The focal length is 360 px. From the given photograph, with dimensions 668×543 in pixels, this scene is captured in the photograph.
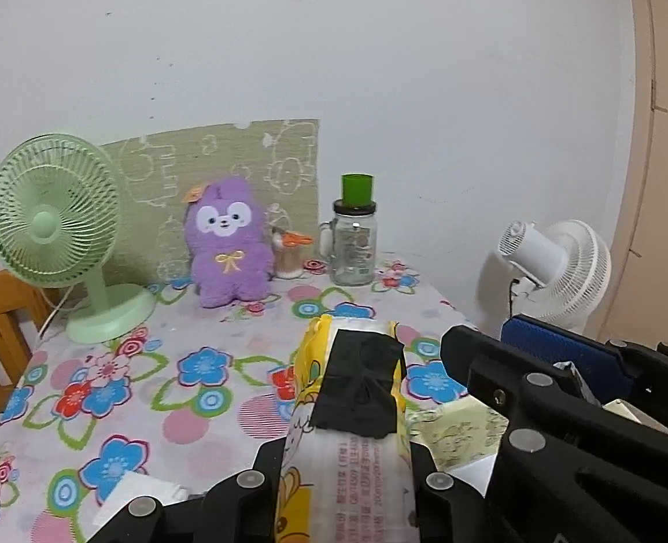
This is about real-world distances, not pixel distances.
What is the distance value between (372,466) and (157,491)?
251 mm

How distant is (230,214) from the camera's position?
0.562 metres

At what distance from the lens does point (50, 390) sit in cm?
35.2

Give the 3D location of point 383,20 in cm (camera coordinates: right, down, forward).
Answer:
(9.1, -50.1, 57.0)

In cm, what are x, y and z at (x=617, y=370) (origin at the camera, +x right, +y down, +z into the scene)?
(8.8, 2.7, 8.1)

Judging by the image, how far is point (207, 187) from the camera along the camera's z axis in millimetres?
586

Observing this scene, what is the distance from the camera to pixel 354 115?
640mm

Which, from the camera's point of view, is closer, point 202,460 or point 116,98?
point 202,460

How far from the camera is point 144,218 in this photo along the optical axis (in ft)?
1.936

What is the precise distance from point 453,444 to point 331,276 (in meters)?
0.431

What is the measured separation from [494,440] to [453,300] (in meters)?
0.665

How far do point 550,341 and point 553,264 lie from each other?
2.361 ft

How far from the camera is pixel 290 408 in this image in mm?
356

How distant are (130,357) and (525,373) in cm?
49.1

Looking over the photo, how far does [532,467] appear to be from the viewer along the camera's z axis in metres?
0.043

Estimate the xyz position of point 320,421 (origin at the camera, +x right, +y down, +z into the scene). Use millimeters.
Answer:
(-3, 28, 63)

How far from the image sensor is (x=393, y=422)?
0.216ft

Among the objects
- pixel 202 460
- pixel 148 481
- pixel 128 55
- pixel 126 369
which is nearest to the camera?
pixel 148 481

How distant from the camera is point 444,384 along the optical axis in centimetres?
38.9

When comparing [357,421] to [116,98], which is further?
[116,98]

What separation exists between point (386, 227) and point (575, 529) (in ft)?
2.421

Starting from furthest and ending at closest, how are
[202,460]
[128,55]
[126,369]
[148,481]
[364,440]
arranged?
[128,55] → [126,369] → [202,460] → [148,481] → [364,440]
